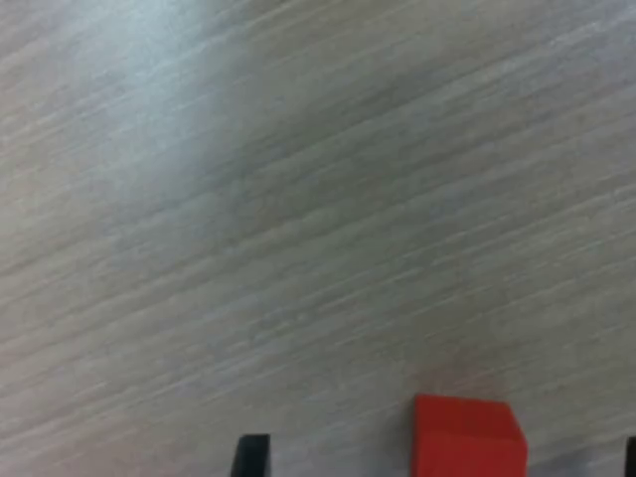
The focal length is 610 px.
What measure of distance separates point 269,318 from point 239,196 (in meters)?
0.036

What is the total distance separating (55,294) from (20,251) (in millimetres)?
16

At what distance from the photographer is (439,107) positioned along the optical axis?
0.161m

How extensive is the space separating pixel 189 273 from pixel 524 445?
0.099 meters

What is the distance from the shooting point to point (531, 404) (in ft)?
0.553

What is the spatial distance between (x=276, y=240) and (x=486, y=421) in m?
0.073

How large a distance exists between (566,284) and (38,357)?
154mm

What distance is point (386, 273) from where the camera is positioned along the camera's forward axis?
168 mm

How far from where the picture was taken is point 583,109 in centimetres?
15.7

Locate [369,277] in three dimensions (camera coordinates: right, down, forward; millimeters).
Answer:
(15, 10, 169)

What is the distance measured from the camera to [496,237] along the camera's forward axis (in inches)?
6.44

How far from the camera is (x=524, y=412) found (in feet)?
0.555

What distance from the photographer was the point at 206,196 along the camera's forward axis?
0.172 metres

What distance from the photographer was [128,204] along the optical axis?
0.574ft

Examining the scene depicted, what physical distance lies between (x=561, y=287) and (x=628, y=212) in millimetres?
26

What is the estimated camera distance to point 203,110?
0.553 feet

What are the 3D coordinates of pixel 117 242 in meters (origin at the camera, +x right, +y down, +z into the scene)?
(-0.058, 0.001, 0.177)

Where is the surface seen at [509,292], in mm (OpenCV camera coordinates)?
(52, 14, 165)
